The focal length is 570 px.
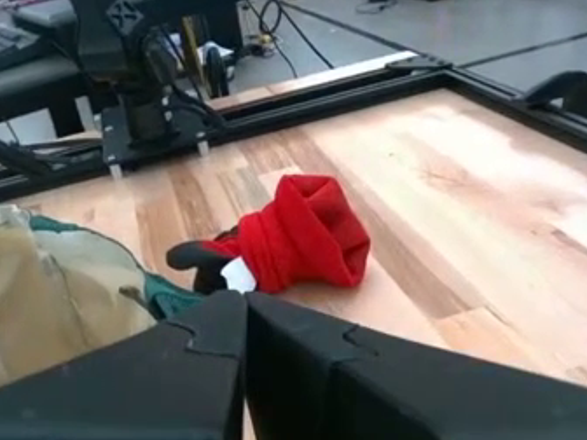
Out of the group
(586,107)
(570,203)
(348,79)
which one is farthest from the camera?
(348,79)

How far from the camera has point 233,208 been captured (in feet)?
1.780

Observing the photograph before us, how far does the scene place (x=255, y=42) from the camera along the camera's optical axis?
3.734 metres

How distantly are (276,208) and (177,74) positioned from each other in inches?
12.44

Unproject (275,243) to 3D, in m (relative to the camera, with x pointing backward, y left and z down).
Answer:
(-0.396, 0.014, 0.016)

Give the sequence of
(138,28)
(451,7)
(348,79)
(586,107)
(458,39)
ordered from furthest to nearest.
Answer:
(451,7) > (458,39) > (348,79) > (586,107) > (138,28)

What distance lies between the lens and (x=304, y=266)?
0.404 metres

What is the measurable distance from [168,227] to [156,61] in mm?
205

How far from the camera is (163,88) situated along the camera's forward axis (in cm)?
64.3

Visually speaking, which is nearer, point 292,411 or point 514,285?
point 292,411

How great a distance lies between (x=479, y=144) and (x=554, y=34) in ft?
11.271

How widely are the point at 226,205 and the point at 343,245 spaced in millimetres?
174

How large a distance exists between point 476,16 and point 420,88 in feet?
12.595

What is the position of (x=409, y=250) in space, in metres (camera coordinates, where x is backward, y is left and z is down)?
(-0.455, -0.085, 0.023)

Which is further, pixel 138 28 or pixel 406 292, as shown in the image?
pixel 138 28

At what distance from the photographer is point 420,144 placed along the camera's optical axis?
2.016ft

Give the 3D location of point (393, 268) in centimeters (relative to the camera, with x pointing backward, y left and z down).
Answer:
(-43.7, -7.1, 3.5)

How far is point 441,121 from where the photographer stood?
66.2 centimetres

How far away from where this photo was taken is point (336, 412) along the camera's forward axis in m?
0.066

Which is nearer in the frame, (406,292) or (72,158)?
(406,292)

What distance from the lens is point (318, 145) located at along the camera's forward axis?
64.3 centimetres

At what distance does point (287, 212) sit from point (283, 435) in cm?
32.2

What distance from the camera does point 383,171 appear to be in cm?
57.0
